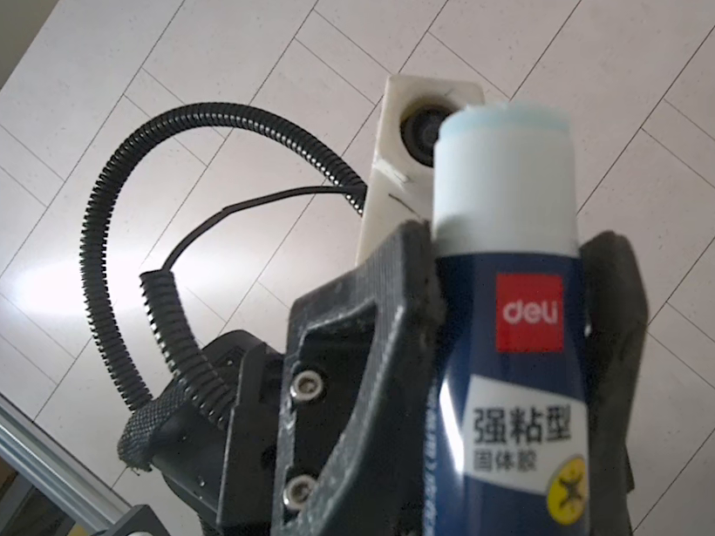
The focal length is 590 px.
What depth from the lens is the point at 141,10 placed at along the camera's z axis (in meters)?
0.770

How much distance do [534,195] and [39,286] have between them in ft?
2.777

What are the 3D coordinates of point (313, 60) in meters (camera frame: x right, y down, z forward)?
(-0.044, -0.223, 0.702)

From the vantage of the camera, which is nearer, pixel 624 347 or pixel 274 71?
pixel 624 347

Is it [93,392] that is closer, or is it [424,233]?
[424,233]

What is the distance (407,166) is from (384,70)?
528 millimetres

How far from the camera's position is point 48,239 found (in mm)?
827

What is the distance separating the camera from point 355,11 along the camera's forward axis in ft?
2.234

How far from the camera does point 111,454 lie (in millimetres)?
814

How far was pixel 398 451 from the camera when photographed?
96 mm

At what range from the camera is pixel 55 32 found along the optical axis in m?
0.809

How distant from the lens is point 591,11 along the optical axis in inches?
23.05

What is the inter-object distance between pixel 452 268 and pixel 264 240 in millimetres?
663

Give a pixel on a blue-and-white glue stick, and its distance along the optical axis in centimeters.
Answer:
(507,402), 7.3 centimeters

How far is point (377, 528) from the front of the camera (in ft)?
0.352

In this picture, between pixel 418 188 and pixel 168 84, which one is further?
pixel 168 84

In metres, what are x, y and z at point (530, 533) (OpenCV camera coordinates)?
(0.021, 0.030, 0.068)

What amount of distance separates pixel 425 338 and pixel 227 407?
13.5 centimetres
